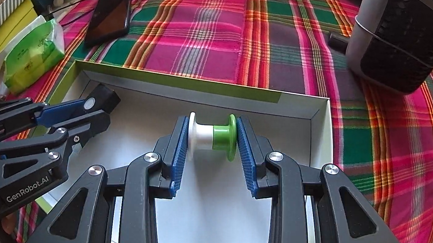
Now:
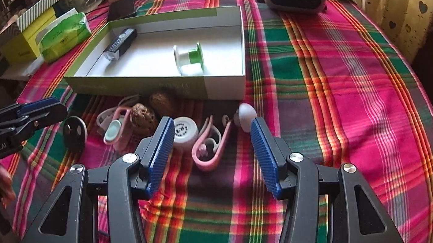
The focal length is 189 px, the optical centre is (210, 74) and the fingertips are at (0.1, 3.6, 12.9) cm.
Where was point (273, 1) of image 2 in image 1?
[363, 68]
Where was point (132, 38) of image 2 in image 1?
[112, 107]
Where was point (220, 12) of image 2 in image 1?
[285, 100]
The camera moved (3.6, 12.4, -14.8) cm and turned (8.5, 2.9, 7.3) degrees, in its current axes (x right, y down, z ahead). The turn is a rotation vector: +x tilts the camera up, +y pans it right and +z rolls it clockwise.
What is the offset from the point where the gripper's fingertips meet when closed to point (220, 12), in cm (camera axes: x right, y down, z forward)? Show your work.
Same point in image 1: (285, 100)
Lens distortion: small
Corrected for the turn = (285, 100) rotated by (-8.5, -2.9, -7.3) degrees = (281, 119)
Parallax in y = 119 - 12 = 107 px
Pixels from centre = 119 - 74 = 45 px
Depth = (focal length · move down - pixels from centre · move ahead) / parallax = (189 · 12.4 - 45 · (-14.8)) / 107 = (2343.6 - (-666)) / 107 = 3009.6 / 107 = 28.1 cm
Right of the camera ≈ 1.6 cm
Down from the camera ≈ -9.6 cm
Offset = (right, down, depth) - fingertips = (1.6, -9.6, 28.1) - (0.1, 3.6, 12.9) = (1.5, -13.2, 15.2) cm
Between the fingers? no
